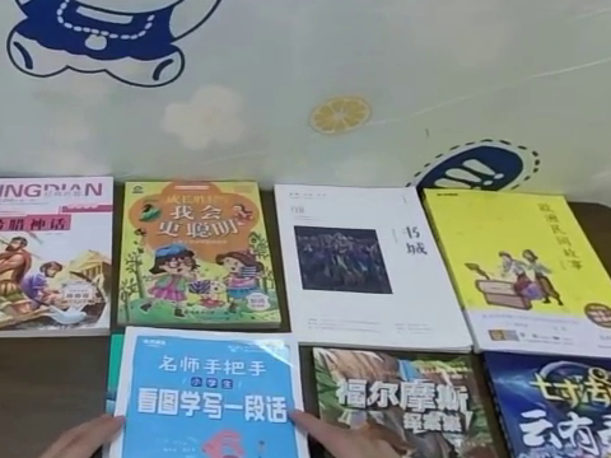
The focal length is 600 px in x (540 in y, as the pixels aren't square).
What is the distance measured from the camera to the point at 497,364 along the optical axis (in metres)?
0.634

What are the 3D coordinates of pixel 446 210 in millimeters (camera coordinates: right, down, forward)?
(160, -25, 772)

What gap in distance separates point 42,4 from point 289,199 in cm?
37.7

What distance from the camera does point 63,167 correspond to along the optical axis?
0.683 m

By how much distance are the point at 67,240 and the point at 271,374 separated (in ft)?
0.907

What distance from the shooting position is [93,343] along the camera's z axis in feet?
1.779

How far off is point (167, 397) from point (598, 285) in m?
0.487

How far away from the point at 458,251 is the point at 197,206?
29.6 cm

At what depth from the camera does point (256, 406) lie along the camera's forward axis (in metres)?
0.511

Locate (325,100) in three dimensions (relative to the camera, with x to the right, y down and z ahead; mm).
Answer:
(19, -149, 646)

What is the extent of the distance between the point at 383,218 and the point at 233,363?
302mm

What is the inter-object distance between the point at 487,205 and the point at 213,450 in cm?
48.0

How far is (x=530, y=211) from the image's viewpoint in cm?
79.7

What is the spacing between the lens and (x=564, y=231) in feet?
2.566

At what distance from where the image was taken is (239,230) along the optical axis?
0.684 m

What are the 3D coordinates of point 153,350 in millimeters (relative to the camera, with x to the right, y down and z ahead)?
(-135, 122, 525)

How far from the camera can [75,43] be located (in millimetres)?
532

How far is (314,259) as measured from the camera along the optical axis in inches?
26.88
